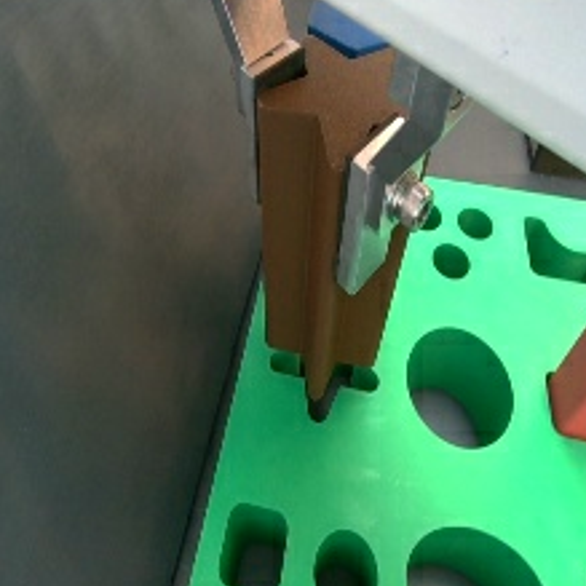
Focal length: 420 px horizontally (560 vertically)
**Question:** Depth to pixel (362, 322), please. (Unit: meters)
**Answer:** Looks like 0.175 meters.

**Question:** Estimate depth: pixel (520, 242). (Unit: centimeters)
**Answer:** About 25.8 centimeters from the camera.

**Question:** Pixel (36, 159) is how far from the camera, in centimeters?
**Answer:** I'd say 20.8 centimeters.

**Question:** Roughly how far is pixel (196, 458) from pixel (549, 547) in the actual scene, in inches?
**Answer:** Roughly 6.9 inches in a straight line.

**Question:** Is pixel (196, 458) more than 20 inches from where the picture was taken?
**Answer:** Nope

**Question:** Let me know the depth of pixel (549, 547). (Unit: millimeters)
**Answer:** Roughly 176 millimeters.

